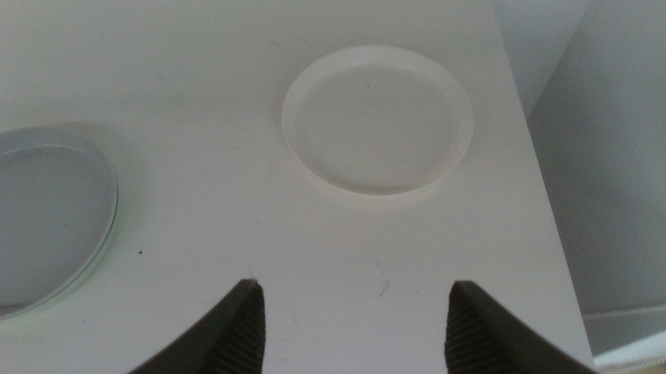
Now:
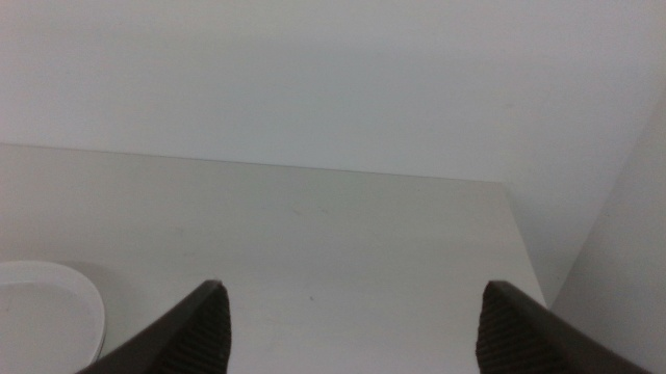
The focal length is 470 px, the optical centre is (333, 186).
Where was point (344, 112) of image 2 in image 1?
out of view
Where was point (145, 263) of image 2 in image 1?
[134, 116]
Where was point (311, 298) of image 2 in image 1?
[303, 133]
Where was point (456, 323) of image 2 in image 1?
[442, 139]
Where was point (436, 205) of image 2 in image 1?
[421, 15]
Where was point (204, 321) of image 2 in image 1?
on the gripper
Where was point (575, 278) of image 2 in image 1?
[563, 71]
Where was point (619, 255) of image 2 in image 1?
[608, 45]
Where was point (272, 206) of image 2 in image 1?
[249, 39]
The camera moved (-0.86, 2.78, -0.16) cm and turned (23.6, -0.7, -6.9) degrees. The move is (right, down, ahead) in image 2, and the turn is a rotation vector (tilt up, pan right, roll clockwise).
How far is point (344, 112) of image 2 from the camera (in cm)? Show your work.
In image 1: out of view, so can't triangulate
Depth by eye ≈ 58.7 cm
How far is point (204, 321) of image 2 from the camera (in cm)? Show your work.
In image 1: it moves with the camera, so can't triangulate
Depth by eye ≈ 9.7 cm
